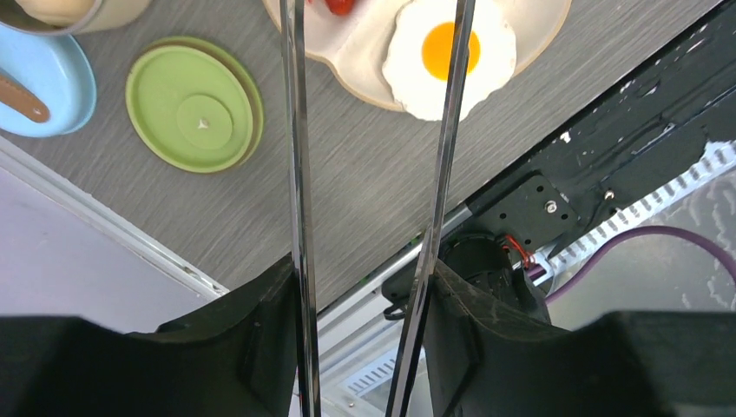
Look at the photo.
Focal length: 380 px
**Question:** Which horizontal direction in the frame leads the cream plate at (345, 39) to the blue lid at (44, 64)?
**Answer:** left

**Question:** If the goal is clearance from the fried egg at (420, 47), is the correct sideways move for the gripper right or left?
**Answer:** left

